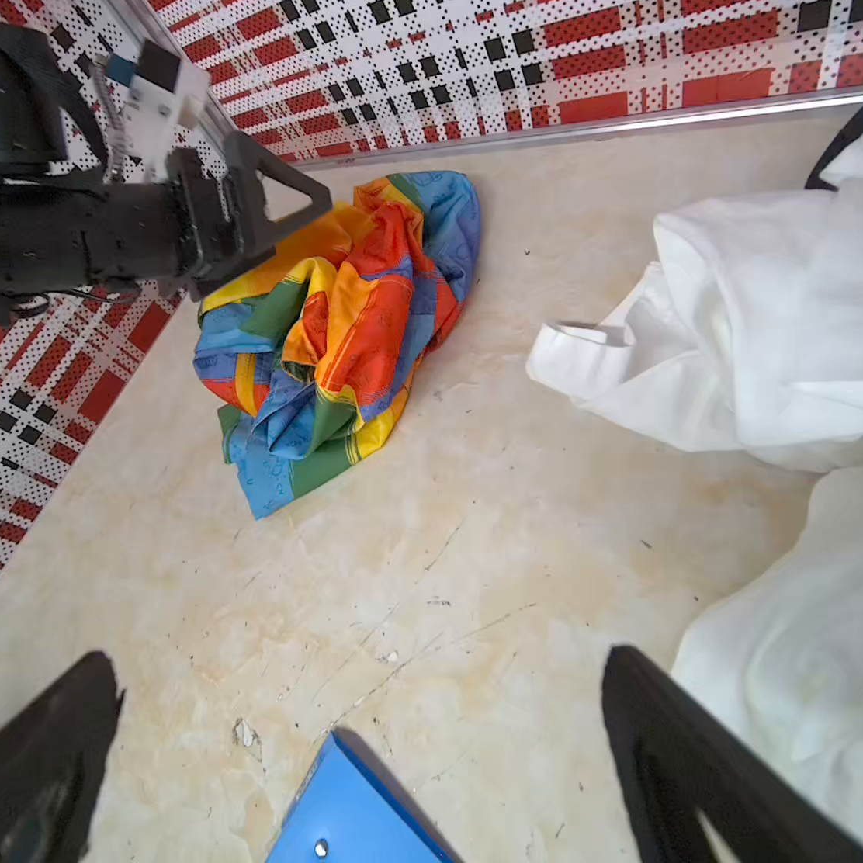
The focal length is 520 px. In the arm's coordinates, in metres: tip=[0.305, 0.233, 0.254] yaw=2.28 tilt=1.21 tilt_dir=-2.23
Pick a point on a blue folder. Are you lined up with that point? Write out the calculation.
Blue folder: pixel (353, 803)
Where the gripper would land if it went straight down: (582, 785)
Gap right in the image ≈ -0.127 m
Gap up in the image ≈ -0.003 m
Image right, in the arm's axes = (cos(yaw), sin(yaw)) = (cos(2.28), sin(2.28)) = (-0.651, 0.759)
Image up, in the arm's axes = (-sin(yaw), cos(yaw)) = (-0.759, -0.651)
Move = gap right × image right + gap up × image up = -0.127 × (-0.651, 0.759) + (-0.003) × (-0.759, -0.651) = (0.085, -0.094) m
Goal = tip + move = (0.305, 0.233) + (0.085, -0.094) = (0.390, 0.139) m
Distance to move = √(0.085² + (-0.094)²) = 0.127 m
Lined up (within 0.02 m)? 0.127 ≥ 0.02, so no
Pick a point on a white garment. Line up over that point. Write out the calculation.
White garment: pixel (861, 336)
Where the gripper would land if it went straight down: (582, 785)
Gap right in the image ≈ 0.133 m
Gap up in the image ≈ 0.090 m
Image right, in the arm's axes = (cos(yaw), sin(yaw)) = (cos(2.28), sin(2.28)) = (-0.651, 0.759)
Image up, in the arm's axes = (-sin(yaw), cos(yaw)) = (-0.759, -0.651)
Move = gap right × image right + gap up × image up = 0.133 × (-0.651, 0.759) + 0.090 × (-0.759, -0.651) = (-0.155, 0.042) m
Goal = tip + move = (0.305, 0.233) + (-0.155, 0.042) = (0.150, 0.275) m
Distance to move = √((-0.155)² + 0.042²) = 0.161 m
Lined up to begin with (within 0.02 m)? 0.161 ≥ 0.02, so no
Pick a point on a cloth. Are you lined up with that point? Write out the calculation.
Cloth: pixel (337, 336)
Where the gripper would land if it went straight down: (582, 785)
Gap right in the image ≈ -0.083 m
Gap up in the image ≈ 0.235 m
Image right, in the arm's axes = (cos(yaw), sin(yaw)) = (cos(2.28), sin(2.28)) = (-0.651, 0.759)
Image up, in the arm's axes = (-sin(yaw), cos(yaw)) = (-0.759, -0.651)
Move = gap right × image right + gap up × image up = -0.083 × (-0.651, 0.759) + 0.235 × (-0.759, -0.651) = (-0.124, -0.216) m
Goal = tip + move = (0.305, 0.233) + (-0.124, -0.216) = (0.181, 0.017) m
Distance to move = √((-0.124)² + (-0.216)²) = 0.249 m
Lined up (within 0.02 m)? 0.249 ≥ 0.02, so no
